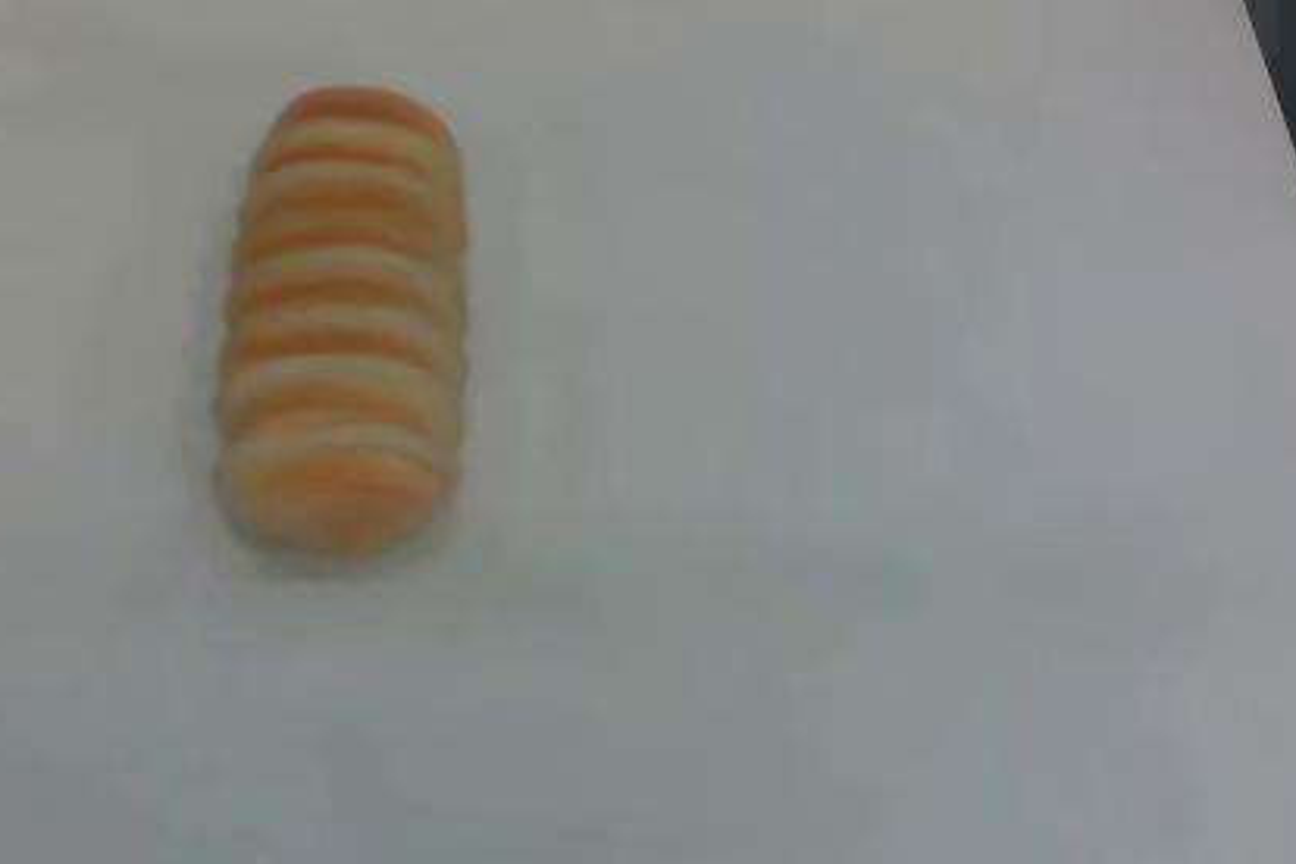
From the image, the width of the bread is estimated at 6.4cm.
